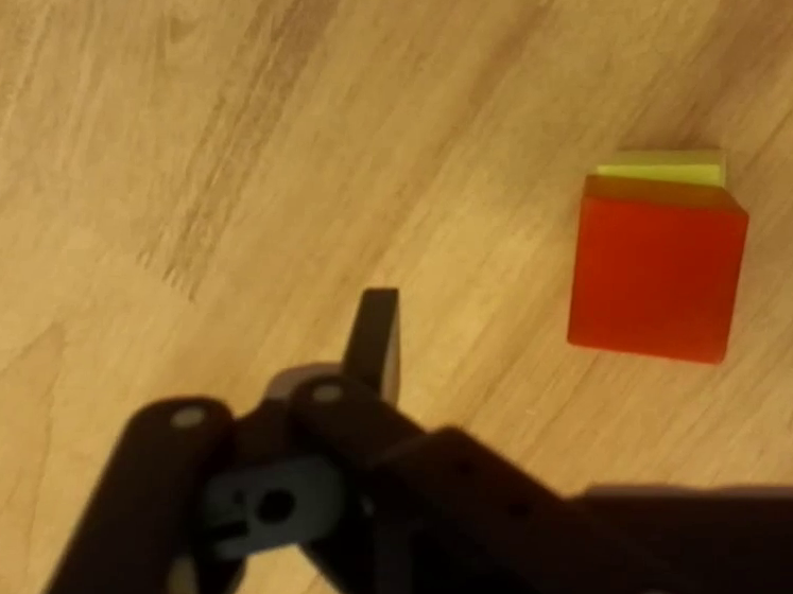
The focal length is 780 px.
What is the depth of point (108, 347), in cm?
24.8
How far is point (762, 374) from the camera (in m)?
0.22
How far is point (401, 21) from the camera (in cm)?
20.9
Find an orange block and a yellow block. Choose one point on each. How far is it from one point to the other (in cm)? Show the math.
Orange block: at (662, 227), depth: about 15.9 cm
Yellow block: at (691, 167), depth: about 18.0 cm
Difference in the image plane: about 1.9 cm
Depth difference = 18.0 - 15.9 = 2.1 cm
Total distance = sqrt(difference in the image plane^2 + depth difference^2) = sqrt(1.9^2 + 2.1^2) = 2.8 cm
